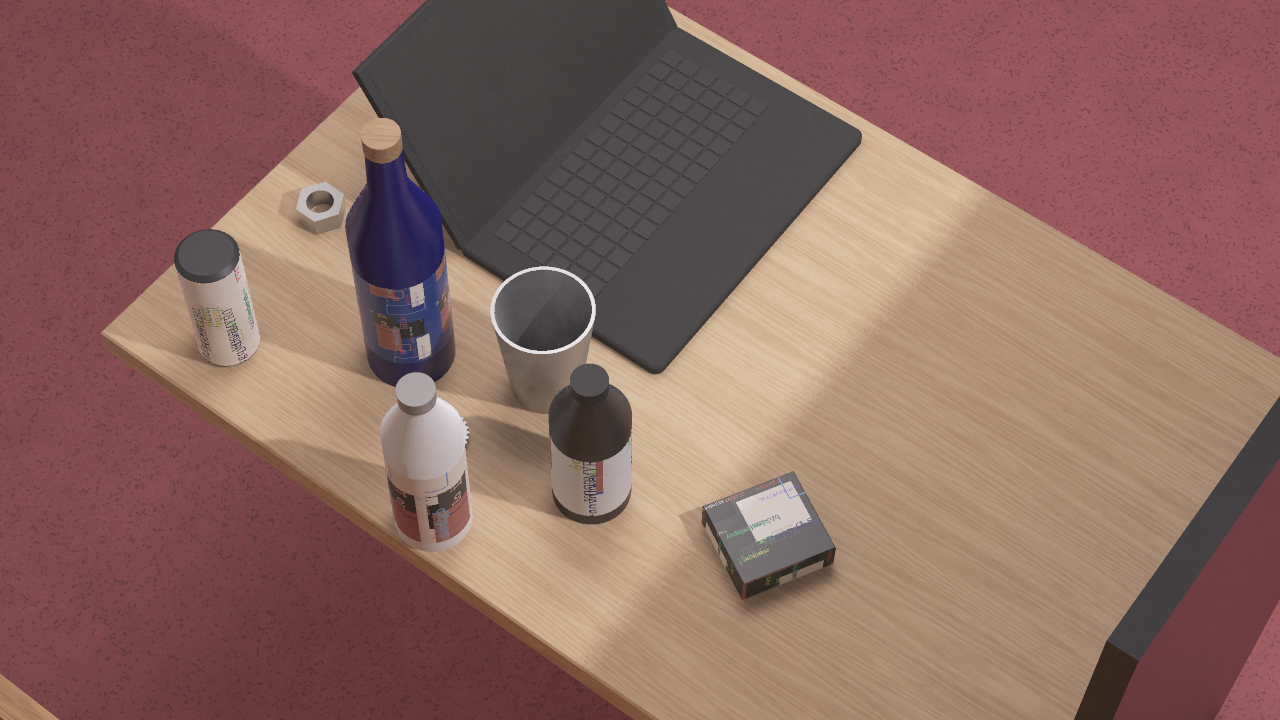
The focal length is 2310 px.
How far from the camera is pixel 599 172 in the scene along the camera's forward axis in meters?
2.063

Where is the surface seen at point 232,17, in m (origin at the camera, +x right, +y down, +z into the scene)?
(-0.530, -0.446, 3.003)

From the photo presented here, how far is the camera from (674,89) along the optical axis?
2.116 m

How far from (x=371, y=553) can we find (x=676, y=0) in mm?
888

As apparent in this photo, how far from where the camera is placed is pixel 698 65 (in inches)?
83.87

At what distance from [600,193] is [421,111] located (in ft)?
0.612

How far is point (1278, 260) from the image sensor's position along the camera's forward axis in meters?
2.809

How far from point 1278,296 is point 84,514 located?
143.0 centimetres

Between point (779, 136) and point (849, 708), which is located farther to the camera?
point (779, 136)

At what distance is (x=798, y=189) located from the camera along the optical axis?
2056 millimetres

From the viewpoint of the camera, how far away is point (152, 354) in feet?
6.468

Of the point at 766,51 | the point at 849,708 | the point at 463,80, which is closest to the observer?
the point at 849,708

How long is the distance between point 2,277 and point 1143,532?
1500mm

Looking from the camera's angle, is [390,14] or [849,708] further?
[390,14]

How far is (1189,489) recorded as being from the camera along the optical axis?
1909 mm

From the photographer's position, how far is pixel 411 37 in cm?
194.0

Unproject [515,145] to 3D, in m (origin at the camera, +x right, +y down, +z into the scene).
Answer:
(-0.110, -0.190, 2.041)

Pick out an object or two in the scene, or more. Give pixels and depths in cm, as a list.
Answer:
- cup (542, 325): 193.9 cm
- laptop (602, 153): 207.5 cm
